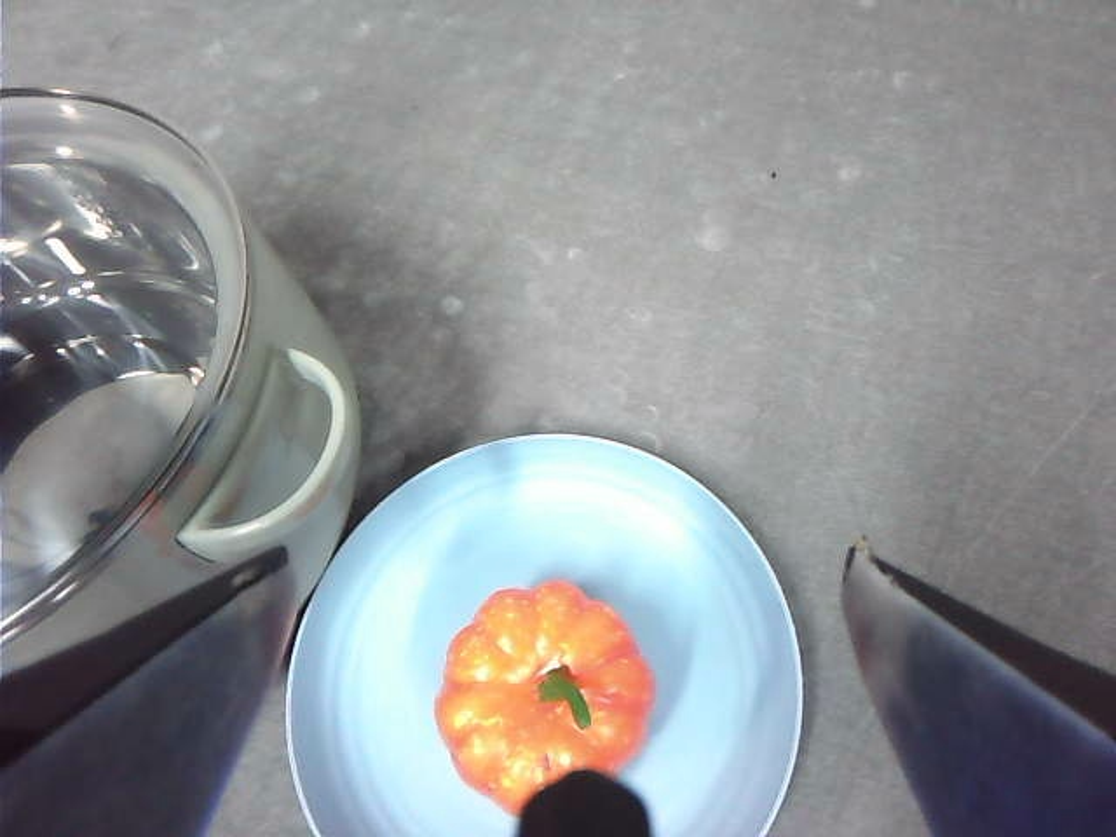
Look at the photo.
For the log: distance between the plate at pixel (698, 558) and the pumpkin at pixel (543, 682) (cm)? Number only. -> 9.9
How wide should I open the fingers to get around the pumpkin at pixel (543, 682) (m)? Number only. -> 0.074
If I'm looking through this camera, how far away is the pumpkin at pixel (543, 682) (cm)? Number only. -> 27.3
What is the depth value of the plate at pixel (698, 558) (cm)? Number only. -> 34.2
